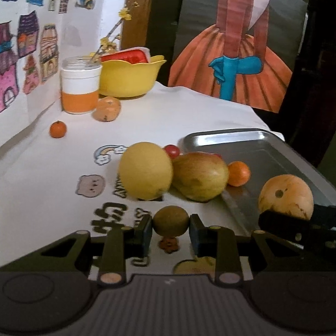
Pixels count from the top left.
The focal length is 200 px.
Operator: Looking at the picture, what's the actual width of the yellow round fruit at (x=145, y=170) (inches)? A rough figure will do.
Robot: approx. 2 in
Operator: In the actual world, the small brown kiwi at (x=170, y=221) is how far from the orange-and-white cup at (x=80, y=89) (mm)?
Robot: approx. 312 mm
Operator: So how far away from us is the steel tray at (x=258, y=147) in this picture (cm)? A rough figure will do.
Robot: approx. 34 cm
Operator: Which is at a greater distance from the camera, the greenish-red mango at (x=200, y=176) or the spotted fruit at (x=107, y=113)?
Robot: the spotted fruit
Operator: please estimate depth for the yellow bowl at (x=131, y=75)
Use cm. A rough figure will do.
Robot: approx. 39 cm
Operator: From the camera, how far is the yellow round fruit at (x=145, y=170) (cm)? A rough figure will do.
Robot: approx. 19 cm
